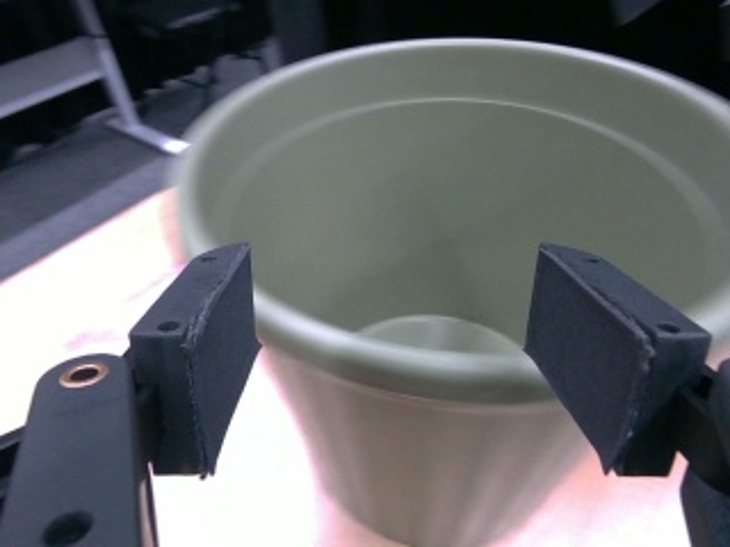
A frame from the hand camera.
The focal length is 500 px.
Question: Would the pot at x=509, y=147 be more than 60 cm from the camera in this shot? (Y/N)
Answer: N.

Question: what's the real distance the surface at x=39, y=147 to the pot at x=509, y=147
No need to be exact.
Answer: The surface at x=39, y=147 and the pot at x=509, y=147 are 222 cm apart.

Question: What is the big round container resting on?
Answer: It is resting on a pale, brightly lit surface.

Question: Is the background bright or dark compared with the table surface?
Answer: The background is much darker than the brightly lit table surface.

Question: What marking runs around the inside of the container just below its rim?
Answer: A thin curved ridge line

